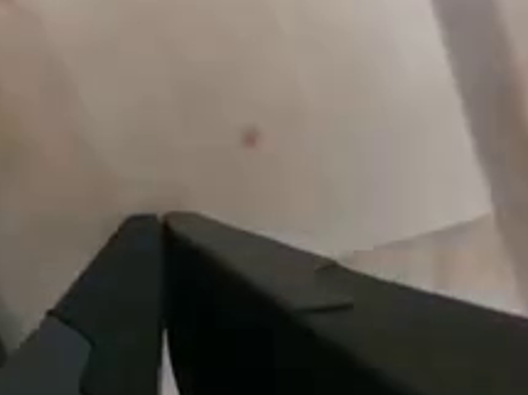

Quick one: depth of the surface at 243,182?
0.110m
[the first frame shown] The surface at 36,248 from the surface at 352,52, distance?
0.051m
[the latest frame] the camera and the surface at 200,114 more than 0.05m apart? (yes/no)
yes
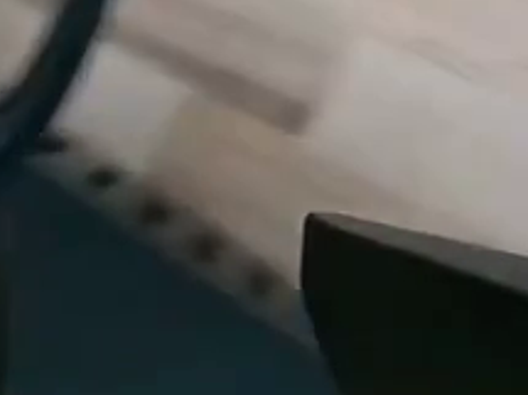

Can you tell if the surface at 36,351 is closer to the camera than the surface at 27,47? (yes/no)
yes
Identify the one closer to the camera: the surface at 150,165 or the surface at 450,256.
the surface at 450,256
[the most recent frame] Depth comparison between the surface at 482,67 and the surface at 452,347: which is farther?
the surface at 482,67
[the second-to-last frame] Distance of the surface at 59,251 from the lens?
0.112m
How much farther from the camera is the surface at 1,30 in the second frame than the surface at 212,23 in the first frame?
0.101m
